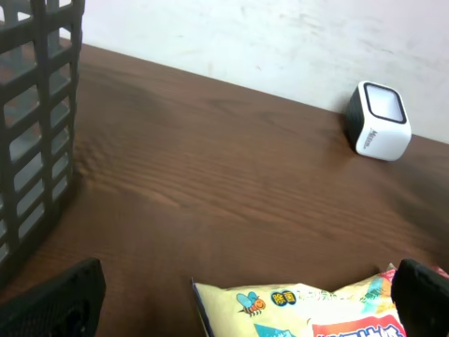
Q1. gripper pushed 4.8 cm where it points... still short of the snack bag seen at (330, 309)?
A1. Yes

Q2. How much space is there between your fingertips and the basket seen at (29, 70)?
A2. It's 13.9 cm.

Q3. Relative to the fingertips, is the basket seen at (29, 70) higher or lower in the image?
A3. In the image, the basket seen at (29, 70) appears higher than the fingertips.

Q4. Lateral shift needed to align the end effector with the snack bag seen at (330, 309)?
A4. Best guess: 6.2 cm to the right.

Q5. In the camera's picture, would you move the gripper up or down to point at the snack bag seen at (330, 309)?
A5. Looks like down.

